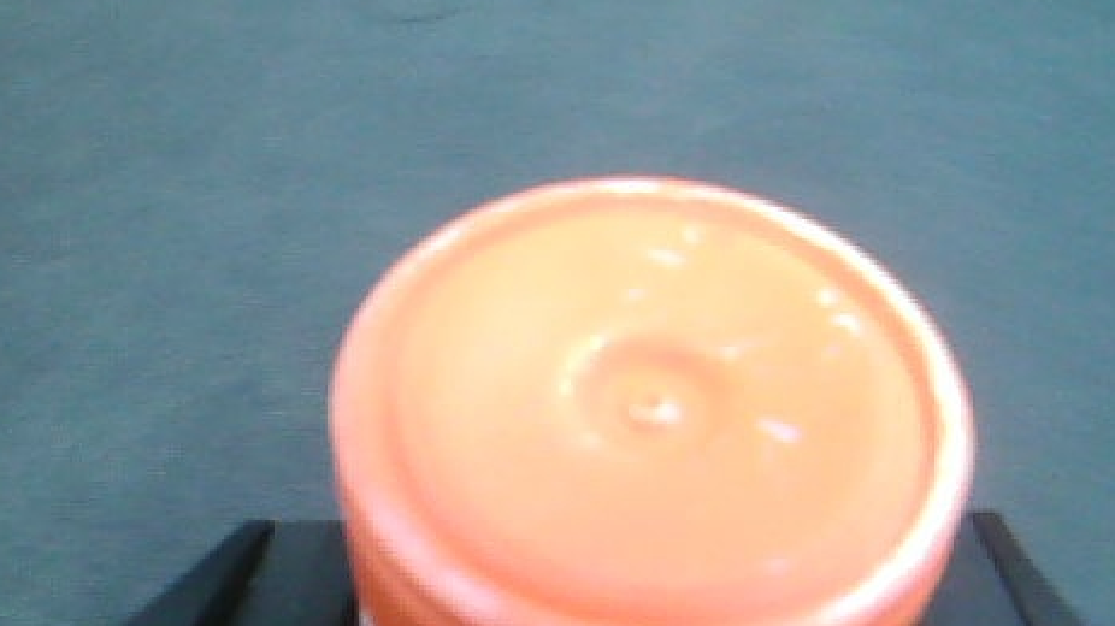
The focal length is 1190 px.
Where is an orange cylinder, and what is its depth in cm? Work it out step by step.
Location: (653, 429)
Endpoints: (347, 532), (952, 532)
Span in pixels = 952 − 347 = 605 px
Physical span ≈ 4.1 cm
Depth = focal length × physical span ÷ span in pixels = 1190 × 4.1 ÷ 605 = 8.1 cm
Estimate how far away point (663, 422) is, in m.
0.085
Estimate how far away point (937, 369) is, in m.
0.091
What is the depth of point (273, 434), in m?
0.283
